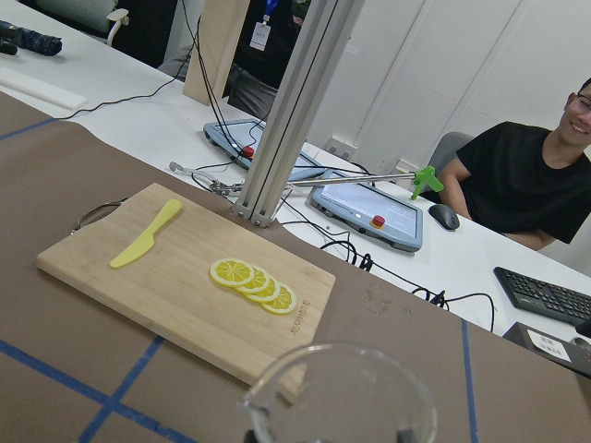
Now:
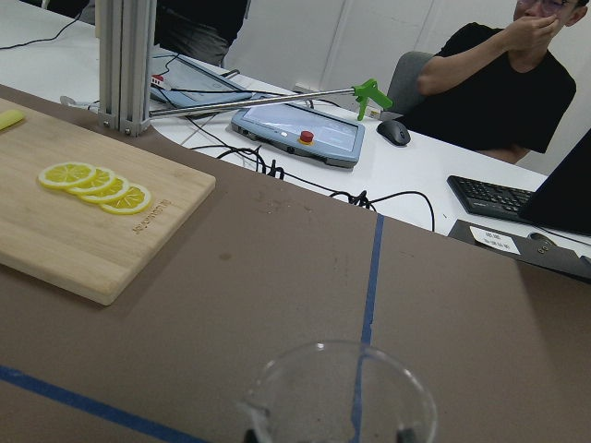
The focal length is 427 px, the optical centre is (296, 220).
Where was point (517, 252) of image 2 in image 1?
[568, 359]
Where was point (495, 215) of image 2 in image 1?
[537, 311]
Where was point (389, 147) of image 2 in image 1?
[441, 231]
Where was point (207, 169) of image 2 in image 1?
[325, 266]
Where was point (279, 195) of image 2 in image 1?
[382, 294]
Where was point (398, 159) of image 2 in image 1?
[450, 244]
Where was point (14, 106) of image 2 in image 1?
[171, 194]
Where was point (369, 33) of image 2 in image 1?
[408, 100]
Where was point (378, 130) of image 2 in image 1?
[430, 212]
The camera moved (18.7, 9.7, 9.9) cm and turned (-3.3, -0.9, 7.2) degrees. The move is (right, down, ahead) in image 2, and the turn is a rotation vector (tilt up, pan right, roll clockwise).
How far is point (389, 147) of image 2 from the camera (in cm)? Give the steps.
Match in image 1: (441, 231)
Lens distortion: small
Corrected for the turn = (441, 231) rotated by (3.3, 0.9, -7.2) degrees = (447, 188)
Parallax in x = 447 - 389 = 58 px
Pixels from centre = 447 - 296 = 151 px
Depth = (focal length * move right - pixels from centre * move ahead) / parallax = (427 * 18.7 - 151 * 9.9) / 58 = (7984.9 - 1494.9) / 58 = 6490 / 58 = 111.9 cm
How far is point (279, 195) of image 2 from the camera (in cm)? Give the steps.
Match in image 1: (382, 294)
Lens distortion: small
Corrected for the turn = (382, 294) rotated by (3.3, 0.9, -7.2) degrees = (395, 257)
Parallax in x = 395 - 279 = 116 px
Pixels from centre = 395 - 296 = 99 px
Depth = (focal length * move right - pixels from centre * move ahead) / parallax = (427 * 18.7 - 99 * 9.9) / 116 = (7984.9 - 980.1) / 116 = 7004.8 / 116 = 60.4 cm
